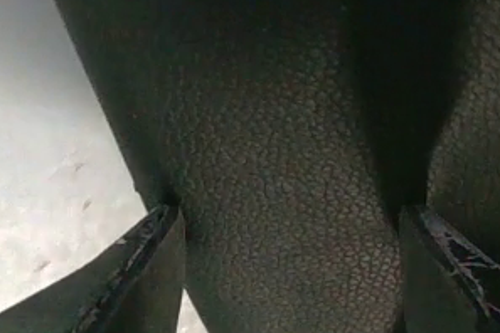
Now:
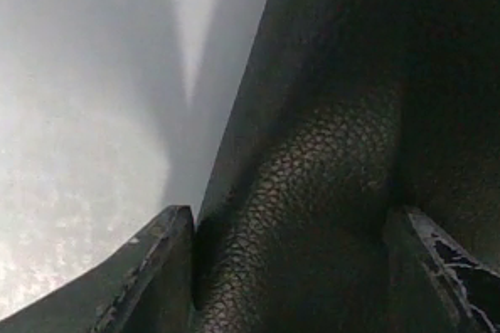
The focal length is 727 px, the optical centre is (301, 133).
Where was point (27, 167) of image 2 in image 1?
out of view
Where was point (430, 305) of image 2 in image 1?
on the gripper
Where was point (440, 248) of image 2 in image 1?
on the gripper
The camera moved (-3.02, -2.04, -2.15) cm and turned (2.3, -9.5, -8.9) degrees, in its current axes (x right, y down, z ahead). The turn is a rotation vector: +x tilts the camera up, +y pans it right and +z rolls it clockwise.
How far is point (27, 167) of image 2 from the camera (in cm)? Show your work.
In image 1: out of view, so can't triangulate
Depth ≈ 14.7 cm
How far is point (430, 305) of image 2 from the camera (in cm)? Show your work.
In image 1: it moves with the camera, so can't triangulate
Depth ≈ 10.9 cm
